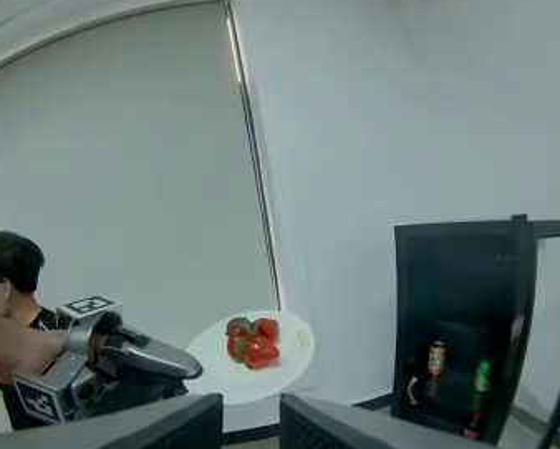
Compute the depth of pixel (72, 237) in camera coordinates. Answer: About 964 mm.
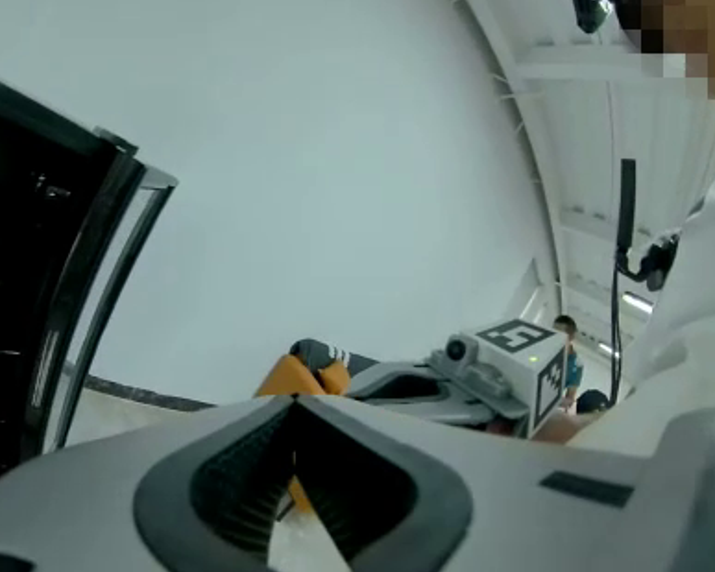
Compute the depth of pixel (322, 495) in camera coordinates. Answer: About 90 mm.
